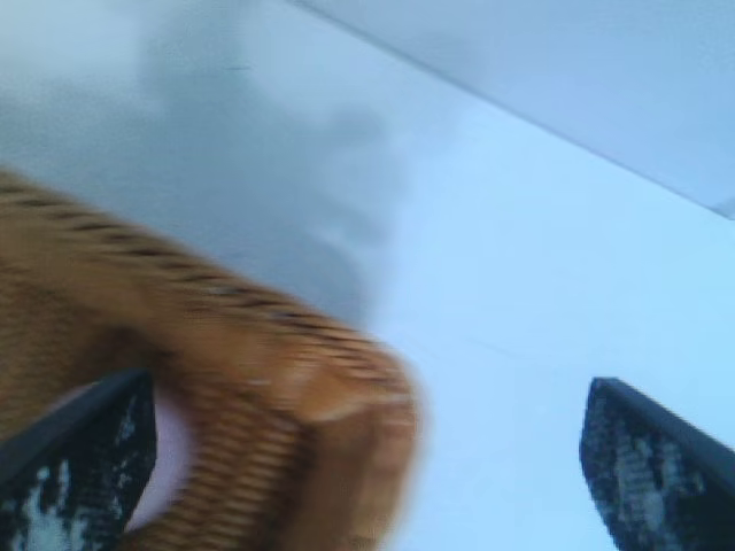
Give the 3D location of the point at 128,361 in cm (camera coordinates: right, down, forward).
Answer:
(-11.1, 4.5, 27.0)

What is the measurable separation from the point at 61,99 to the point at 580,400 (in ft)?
0.982

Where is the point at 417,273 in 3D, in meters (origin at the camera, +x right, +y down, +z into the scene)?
(0.023, 0.005, 0.290)

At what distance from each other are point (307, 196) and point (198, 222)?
5.5 cm

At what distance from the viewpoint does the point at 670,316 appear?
29.4cm

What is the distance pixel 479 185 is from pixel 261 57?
0.133 meters

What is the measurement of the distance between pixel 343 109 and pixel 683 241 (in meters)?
0.188

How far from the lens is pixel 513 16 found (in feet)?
0.881

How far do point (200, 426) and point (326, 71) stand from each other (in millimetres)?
189

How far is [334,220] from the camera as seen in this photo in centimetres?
29.5

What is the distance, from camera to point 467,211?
0.298m

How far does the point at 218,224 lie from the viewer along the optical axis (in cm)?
29.2

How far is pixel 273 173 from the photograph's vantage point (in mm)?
299

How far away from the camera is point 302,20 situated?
0.317 m

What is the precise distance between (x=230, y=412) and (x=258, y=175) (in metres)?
0.117

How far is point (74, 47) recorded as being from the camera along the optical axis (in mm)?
309

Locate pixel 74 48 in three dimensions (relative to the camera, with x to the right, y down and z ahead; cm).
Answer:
(-15.4, -11.1, 30.9)

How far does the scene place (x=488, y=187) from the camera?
30.1 cm
